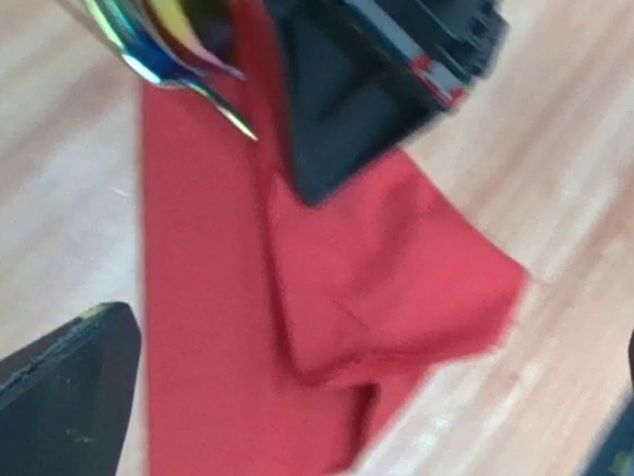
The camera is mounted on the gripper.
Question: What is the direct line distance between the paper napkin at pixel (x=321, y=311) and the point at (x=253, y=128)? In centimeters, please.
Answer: Looks like 7.7 cm.

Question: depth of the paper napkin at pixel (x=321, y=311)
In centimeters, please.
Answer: I'd estimate 36.6 cm.

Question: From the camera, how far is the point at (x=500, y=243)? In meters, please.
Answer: Roughly 0.409 m from the viewpoint.

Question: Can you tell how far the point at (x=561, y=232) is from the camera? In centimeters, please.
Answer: It's about 42.6 cm away.

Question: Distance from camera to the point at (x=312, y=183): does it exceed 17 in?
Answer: no

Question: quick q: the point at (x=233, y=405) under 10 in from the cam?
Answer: no

